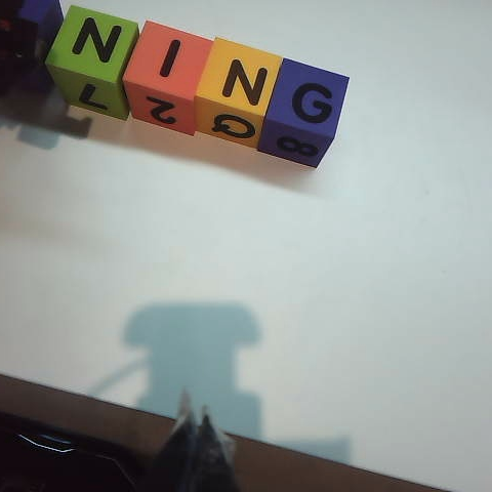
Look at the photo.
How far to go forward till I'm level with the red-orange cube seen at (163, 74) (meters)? 0.278 meters
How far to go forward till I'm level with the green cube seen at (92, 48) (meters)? 0.285 meters
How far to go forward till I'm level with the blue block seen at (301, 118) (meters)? 0.266 meters
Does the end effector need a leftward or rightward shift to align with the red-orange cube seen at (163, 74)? left
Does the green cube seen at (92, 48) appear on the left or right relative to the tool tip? left
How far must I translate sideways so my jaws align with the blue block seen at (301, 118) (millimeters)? 47 millimeters to the right
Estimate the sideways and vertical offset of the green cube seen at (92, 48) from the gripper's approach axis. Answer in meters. 0.100 meters to the left, then 0.027 meters up
